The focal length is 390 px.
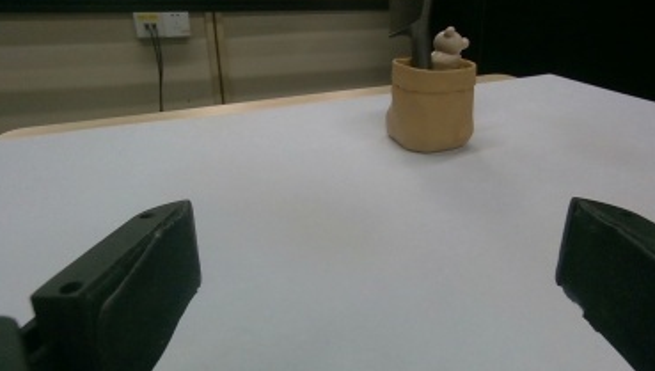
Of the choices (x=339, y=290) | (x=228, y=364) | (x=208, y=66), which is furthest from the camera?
(x=208, y=66)

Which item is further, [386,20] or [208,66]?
[386,20]

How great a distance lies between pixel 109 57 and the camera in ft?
4.101

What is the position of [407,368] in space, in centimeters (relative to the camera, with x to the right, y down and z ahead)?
(3.5, 8.1, 16.7)

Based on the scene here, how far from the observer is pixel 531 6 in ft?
3.817

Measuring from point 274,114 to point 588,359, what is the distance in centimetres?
36.4

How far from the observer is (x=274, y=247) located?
0.773 ft

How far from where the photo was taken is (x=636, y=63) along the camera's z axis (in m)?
0.911

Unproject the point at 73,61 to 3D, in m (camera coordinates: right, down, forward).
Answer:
(-0.789, -0.387, 1.210)

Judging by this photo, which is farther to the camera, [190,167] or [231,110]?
[231,110]

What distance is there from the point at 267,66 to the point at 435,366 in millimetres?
1494

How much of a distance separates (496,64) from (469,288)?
1.333m

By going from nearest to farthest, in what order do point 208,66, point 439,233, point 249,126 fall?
point 439,233 → point 249,126 → point 208,66

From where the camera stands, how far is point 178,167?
1.055ft

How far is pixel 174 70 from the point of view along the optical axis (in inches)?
53.61

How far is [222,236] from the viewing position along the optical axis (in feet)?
0.799

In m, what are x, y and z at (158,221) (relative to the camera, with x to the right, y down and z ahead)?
(-0.035, 0.007, 0.080)

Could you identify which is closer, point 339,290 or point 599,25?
point 339,290

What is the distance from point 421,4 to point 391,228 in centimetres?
22.8

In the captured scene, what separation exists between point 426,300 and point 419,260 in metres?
0.032

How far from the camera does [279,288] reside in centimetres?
20.6

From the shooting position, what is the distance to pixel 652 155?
1.233 feet

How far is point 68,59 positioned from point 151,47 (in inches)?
9.63
